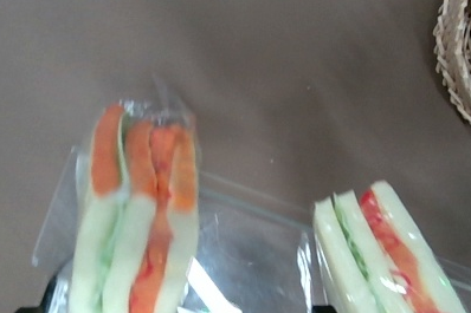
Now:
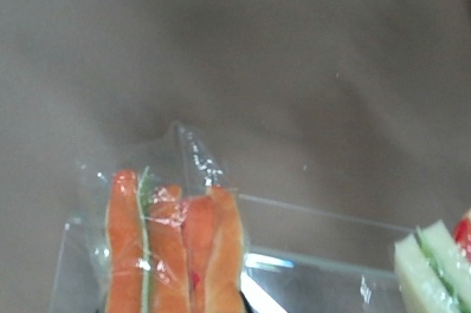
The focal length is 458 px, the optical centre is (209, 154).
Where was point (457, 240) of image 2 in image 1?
[360, 203]
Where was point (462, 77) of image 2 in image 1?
[411, 104]
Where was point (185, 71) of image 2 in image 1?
[184, 66]
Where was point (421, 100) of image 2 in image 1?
[376, 119]
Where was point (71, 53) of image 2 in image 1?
[94, 38]
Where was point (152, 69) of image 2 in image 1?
[157, 60]
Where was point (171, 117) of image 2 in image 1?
[166, 102]
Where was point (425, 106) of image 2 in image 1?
[378, 124]
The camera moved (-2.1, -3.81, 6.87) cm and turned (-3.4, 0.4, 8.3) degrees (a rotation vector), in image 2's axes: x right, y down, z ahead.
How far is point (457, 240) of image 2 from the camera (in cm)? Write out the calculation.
In image 1: (360, 203)
Lens distortion: small
Corrected for the turn = (360, 203) rotated by (3.4, -0.4, -8.3) degrees = (360, 154)
Shift in x = 360 - 457 = -97 px
Pixels from centre = 360 - 209 = 151 px
Depth = (focal length * move right - pixels from centre * move ahead) / shift = (458 * (-2.1) - 151 * 6.87) / (-97) = (-961.8 - 1037.37) / (-97) = -1999.17 / (-97) = 20.6 cm
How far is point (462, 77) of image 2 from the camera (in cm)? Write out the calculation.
In image 1: (411, 104)
Lens distortion: small
Corrected for the turn = (411, 104) rotated by (3.4, -0.4, -8.3) degrees = (398, 48)
Shift in x = 398 - 462 = -64 px
Pixels from centre = 398 - 209 = 189 px
Depth = (focal length * move right - pixels from centre * move ahead) / shift = (458 * (-2.1) - 189 * 6.87) / (-64) = (-961.8 - 1298.43) / (-64) = -2260.23 / (-64) = 35.3 cm
